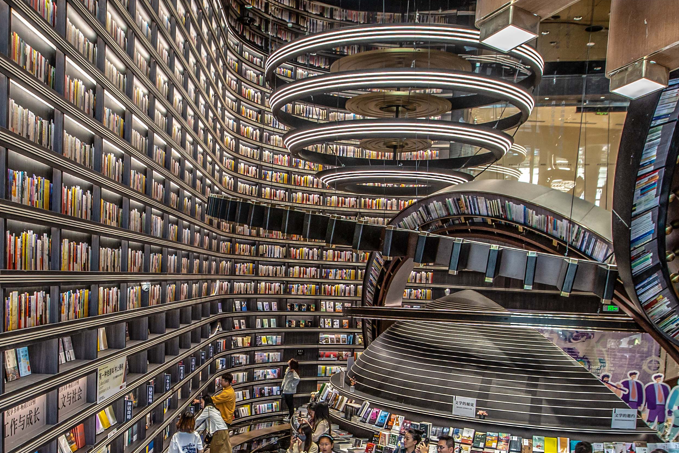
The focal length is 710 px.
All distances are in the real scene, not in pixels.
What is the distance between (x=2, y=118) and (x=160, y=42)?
436cm

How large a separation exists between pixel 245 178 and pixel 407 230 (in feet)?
28.0

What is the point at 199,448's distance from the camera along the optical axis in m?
7.81

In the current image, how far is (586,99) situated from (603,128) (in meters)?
1.71

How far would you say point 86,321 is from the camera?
5.61 m

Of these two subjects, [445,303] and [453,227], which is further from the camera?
[445,303]

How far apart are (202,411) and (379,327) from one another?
14.2 feet

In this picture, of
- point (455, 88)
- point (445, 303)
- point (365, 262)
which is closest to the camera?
point (455, 88)

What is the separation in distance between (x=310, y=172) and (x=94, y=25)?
40.3ft

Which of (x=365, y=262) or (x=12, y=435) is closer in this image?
(x=12, y=435)

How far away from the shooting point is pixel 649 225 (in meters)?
5.22

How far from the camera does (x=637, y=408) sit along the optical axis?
43.4ft

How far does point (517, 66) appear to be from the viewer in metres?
11.0

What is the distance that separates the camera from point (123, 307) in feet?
22.7

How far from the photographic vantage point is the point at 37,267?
15.5 ft

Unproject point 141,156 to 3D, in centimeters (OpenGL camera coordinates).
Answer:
(-211, 70, -739)

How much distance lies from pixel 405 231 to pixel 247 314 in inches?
337

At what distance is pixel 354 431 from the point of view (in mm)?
9923

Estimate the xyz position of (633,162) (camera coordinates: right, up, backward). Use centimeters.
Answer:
(178, 35, -475)

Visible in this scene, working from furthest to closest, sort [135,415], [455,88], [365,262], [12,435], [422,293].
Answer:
[422,293] > [365,262] > [455,88] > [135,415] > [12,435]

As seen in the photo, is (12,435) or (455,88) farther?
(455,88)

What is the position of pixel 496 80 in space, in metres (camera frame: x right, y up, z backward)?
(1.80, 1.65, -9.08)

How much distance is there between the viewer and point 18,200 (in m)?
4.44
